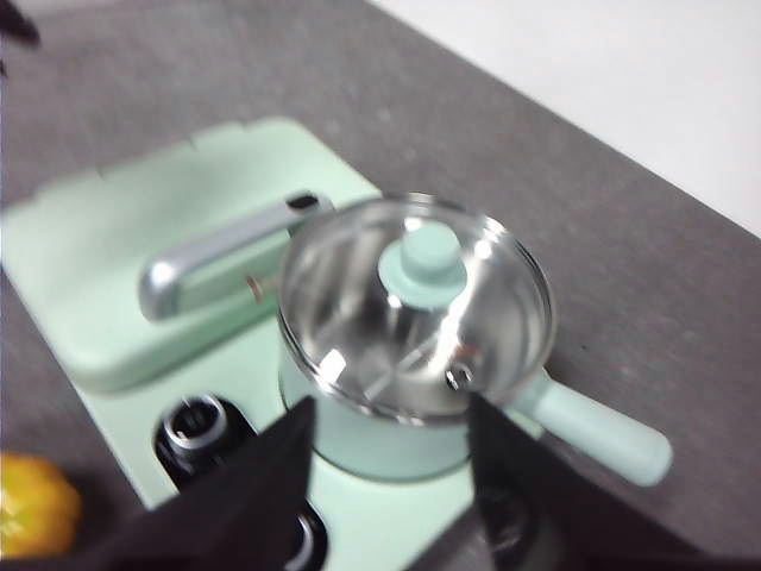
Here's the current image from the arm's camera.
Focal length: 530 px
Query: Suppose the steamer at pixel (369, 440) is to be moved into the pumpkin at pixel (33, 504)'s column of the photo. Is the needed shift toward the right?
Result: no
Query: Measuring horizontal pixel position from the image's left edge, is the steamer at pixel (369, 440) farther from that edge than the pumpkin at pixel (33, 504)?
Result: yes
